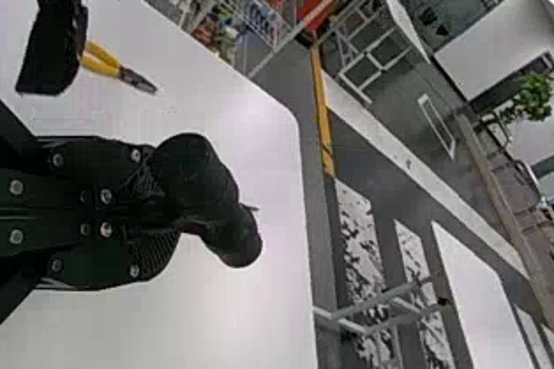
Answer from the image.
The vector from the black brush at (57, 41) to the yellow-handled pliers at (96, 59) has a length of 13.1 inches.
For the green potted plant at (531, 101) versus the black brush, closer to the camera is the black brush.
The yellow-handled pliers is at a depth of 22.8 inches.
